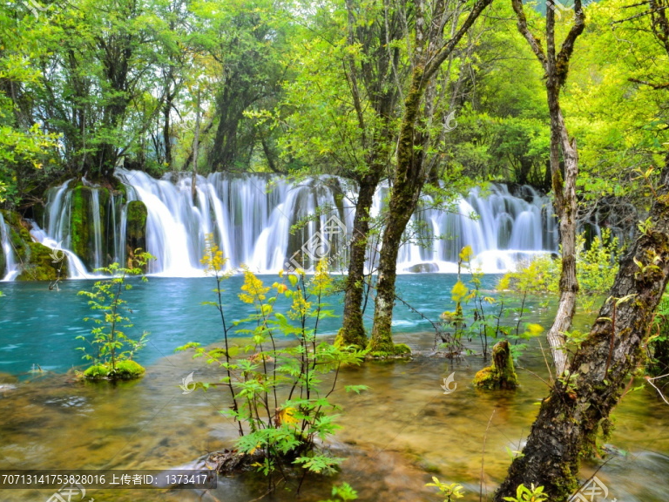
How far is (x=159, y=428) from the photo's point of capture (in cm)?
449

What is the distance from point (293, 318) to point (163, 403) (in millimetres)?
2727

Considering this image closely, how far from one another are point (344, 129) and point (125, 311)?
342 inches

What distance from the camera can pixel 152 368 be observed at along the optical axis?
7.05 metres

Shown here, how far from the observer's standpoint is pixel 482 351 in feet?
26.3

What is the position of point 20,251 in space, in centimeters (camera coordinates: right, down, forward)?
(-1298, 2, 1855)

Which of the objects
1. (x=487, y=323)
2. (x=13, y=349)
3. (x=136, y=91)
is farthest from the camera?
(x=136, y=91)

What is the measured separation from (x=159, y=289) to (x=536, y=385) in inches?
568

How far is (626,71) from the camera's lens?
1163 cm

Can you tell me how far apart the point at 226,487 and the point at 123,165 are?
28.5m

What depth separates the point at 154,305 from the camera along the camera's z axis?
1366 centimetres

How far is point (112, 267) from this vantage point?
606 cm

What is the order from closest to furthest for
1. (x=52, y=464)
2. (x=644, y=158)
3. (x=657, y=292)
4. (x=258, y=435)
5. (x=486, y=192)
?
(x=657, y=292), (x=258, y=435), (x=52, y=464), (x=644, y=158), (x=486, y=192)

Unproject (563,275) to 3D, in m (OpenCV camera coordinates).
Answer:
(1.72, 0.19, 3.51)

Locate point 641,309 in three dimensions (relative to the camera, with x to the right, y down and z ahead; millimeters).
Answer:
(1425, 273, 2181)

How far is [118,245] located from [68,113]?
8.71 metres

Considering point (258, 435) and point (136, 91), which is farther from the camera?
point (136, 91)

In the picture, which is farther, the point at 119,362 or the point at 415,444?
the point at 119,362

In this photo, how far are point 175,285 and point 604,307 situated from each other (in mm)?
18020

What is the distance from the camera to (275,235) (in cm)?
2538

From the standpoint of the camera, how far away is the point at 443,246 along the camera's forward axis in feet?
91.0

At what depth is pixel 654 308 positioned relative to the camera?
2217 mm

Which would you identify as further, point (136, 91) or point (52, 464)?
point (136, 91)
